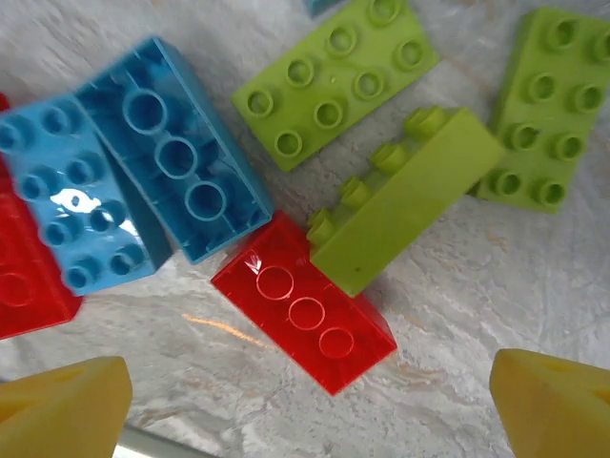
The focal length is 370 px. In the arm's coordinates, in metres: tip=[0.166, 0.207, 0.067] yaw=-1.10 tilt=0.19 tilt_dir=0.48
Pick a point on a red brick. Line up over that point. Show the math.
Red brick: pixel (303, 313)
Spot straight below the gripper: (309, 305)
Gap right in the picture ≈ -0.002 m
Gap up in the picture ≈ -0.004 m
Picture right, in the arm's axes = (cos(yaw), sin(yaw)) = (cos(-1.10), sin(-1.10)) = (0.454, -0.891)
Picture up, in the arm's axes = (-sin(yaw), cos(yaw)) = (0.891, 0.454)
Move = gap right · picture right + gap up · picture up = -0.002 · (0.454, -0.891) + (-0.004) · (0.891, 0.454) = (-0.004, 0.000) m
New position = tip + move = (0.166, 0.207) + (-0.004, 0.000) = (0.162, 0.207) m
Distance to move = √((-0.004)² + 0.000²) = 0.004 m
Lined up already (within 0.02 m)? 0.004 < 0.02, so yes
